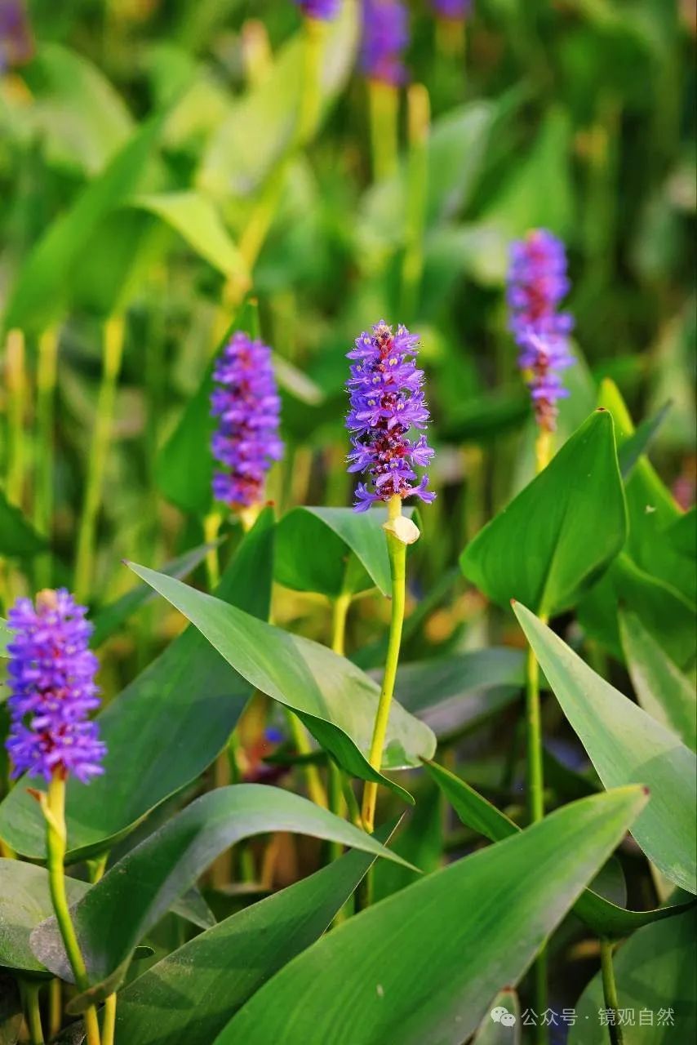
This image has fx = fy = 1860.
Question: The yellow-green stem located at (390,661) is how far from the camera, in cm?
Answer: Somewhere near 76 cm.

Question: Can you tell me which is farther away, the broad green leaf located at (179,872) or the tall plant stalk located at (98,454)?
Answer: The more distant is the tall plant stalk.

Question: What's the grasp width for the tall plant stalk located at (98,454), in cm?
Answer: I'd say 1 cm.

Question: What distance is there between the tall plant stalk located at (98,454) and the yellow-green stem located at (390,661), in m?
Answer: About 0.52 m.

